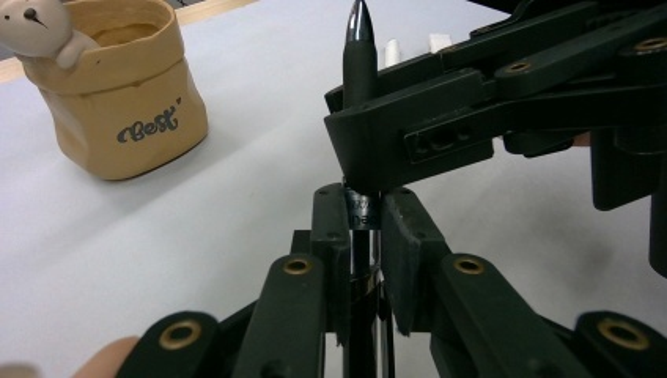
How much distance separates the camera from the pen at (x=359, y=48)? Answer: I'd say 99 mm.
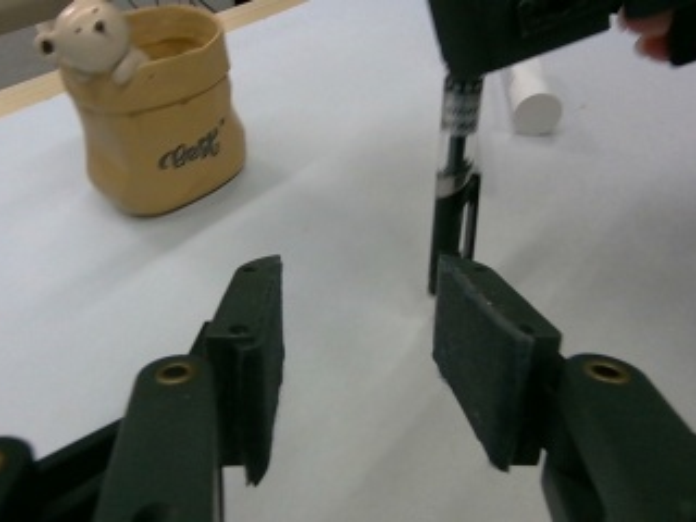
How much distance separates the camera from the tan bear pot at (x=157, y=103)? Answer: I'd say 200 mm.
